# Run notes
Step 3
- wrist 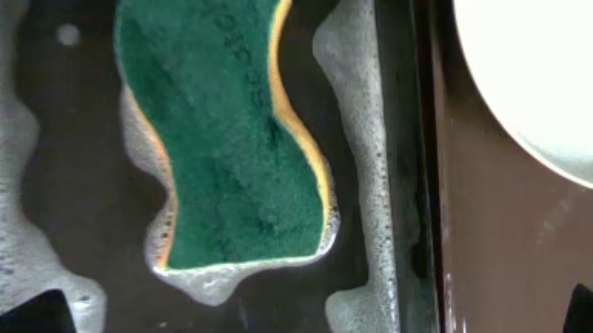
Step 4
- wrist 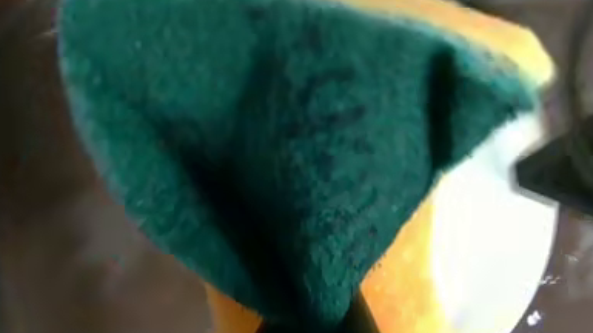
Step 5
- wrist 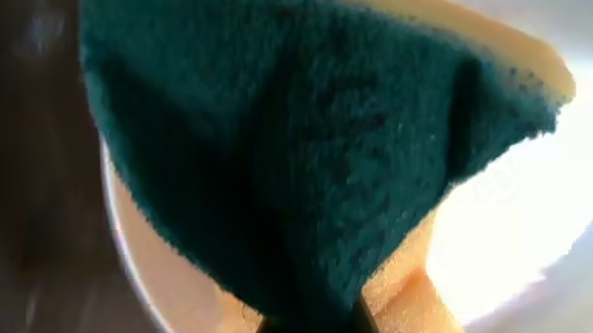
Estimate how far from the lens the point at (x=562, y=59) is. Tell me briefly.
I'd estimate 15.0 centimeters.

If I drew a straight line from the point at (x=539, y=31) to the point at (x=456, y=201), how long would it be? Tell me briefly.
Close to 5.8 centimeters.

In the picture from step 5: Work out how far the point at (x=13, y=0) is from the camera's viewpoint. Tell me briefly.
Depth: 10.9 centimeters.

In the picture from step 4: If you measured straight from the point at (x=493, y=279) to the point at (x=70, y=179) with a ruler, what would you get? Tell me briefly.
Around 20.7 centimeters.

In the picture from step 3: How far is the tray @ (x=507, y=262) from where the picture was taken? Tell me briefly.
About 23.0 centimeters.

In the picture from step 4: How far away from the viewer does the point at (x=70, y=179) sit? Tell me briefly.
About 19.6 centimeters from the camera.

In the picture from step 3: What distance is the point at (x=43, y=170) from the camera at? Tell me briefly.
21.8 centimeters.

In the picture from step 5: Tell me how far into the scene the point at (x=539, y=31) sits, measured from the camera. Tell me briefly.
The camera is 14.5 centimeters from the point at (x=539, y=31).

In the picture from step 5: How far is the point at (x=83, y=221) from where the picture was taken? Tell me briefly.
Its depth is about 13.0 centimeters.

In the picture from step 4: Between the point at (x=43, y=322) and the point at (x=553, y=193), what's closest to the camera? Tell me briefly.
The closer one is the point at (x=43, y=322).

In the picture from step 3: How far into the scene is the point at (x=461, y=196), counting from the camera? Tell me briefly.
22.9 centimeters or so.

